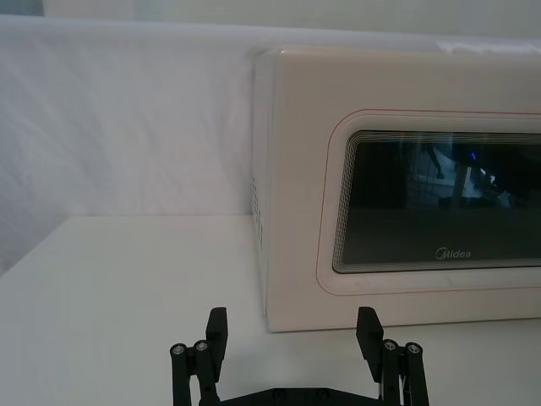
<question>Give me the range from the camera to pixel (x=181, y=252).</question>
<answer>Around 469 mm</answer>
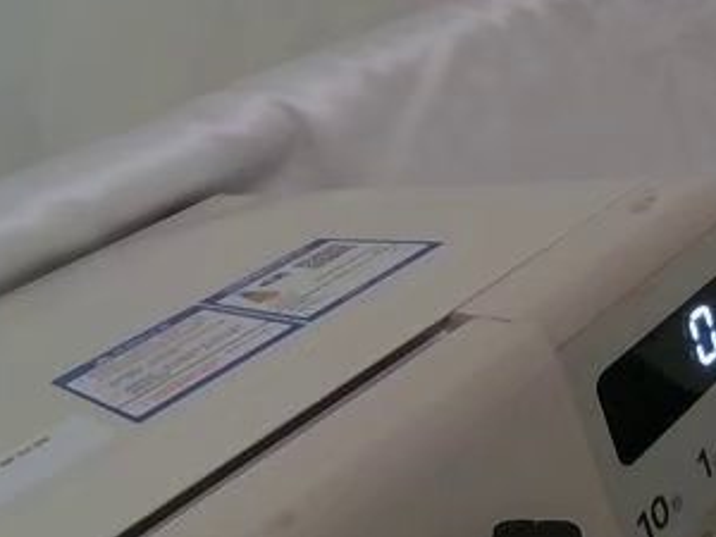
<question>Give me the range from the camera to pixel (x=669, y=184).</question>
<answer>Around 237 mm</answer>
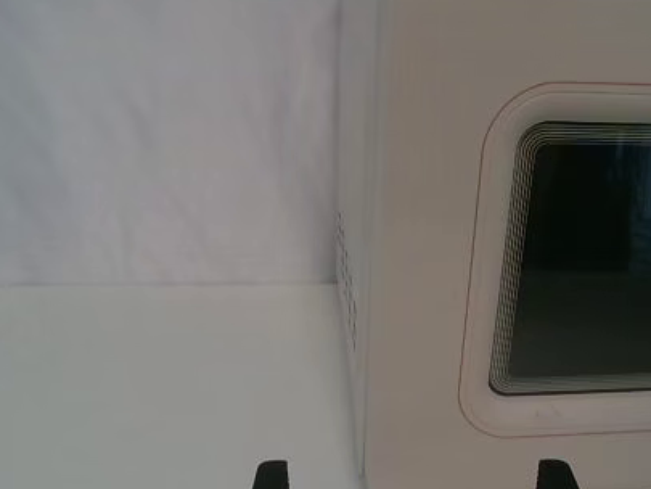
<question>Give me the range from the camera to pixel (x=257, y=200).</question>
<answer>Around 568 mm</answer>
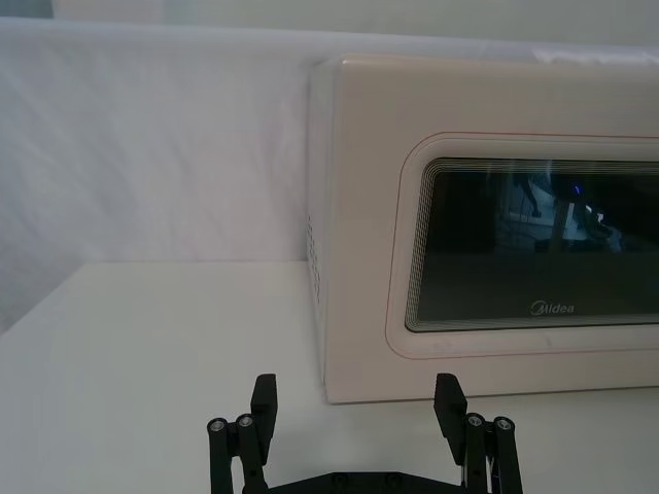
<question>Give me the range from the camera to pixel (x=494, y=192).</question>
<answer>Around 258 mm</answer>
